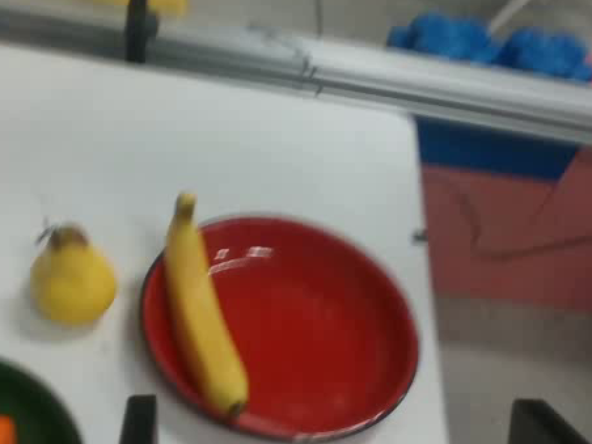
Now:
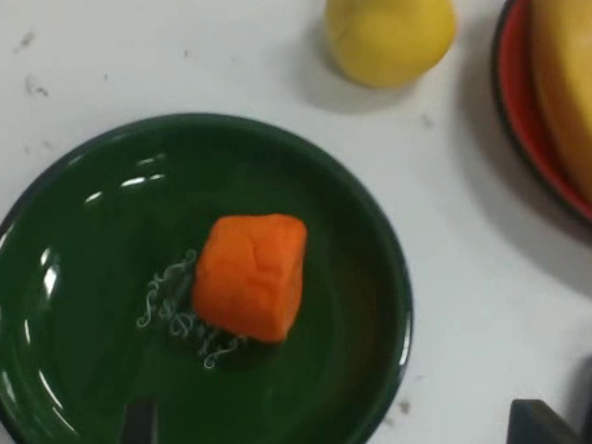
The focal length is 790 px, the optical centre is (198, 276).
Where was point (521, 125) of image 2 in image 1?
[159, 347]
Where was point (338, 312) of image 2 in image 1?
out of view
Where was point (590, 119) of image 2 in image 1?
[195, 343]
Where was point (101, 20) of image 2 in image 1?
out of view
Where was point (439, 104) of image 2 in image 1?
[113, 335]
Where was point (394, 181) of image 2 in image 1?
[82, 389]
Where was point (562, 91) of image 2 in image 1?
[180, 325]
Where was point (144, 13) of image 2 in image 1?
out of view
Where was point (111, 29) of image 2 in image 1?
out of view
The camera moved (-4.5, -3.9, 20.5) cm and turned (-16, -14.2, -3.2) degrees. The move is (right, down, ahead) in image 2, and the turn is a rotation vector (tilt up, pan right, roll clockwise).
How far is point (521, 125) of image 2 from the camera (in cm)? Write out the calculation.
In image 1: (159, 347)
Lens distortion: small
Without the rotation = (159, 347) rotated by (16, 14.2, 3.2) degrees = (361, 126)
Parallax in x = 361 - 521 = -160 px
Pixels from centre = 361 - 198 = 163 px
Depth = (focal length * move right - pixels from centre * move ahead) / parallax = (790 * (-4.5) - 163 * 20.5) / (-160) = (-3555 - 3341.5) / (-160) = -6896.5 / (-160) = 43.1 cm
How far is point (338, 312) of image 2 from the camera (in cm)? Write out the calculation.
In image 1: out of view, so can't triangulate
Depth ~ 42.4 cm
